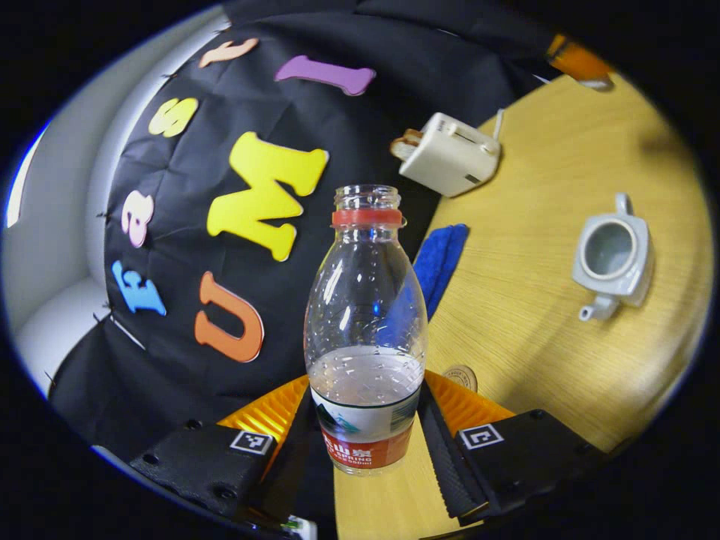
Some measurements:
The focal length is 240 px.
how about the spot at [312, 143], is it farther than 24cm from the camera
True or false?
True
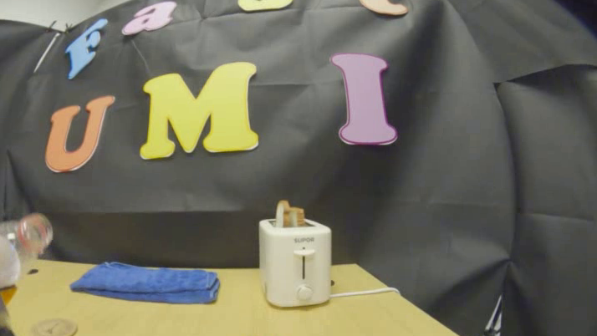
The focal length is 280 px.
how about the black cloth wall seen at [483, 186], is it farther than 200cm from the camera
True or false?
False
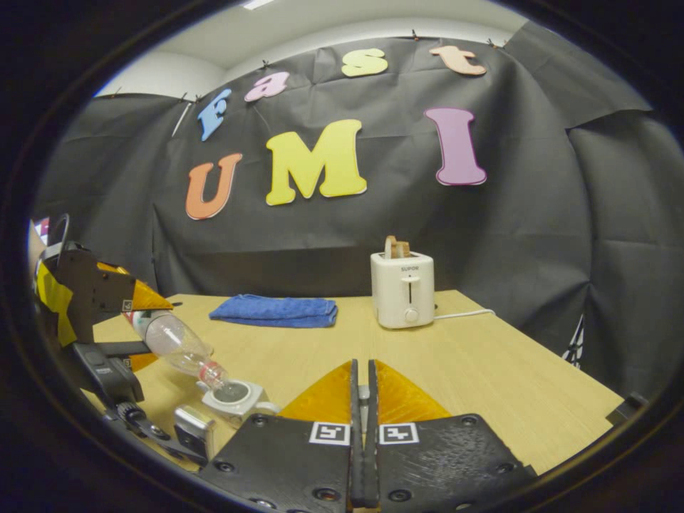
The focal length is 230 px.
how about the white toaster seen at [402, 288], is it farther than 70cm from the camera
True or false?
False
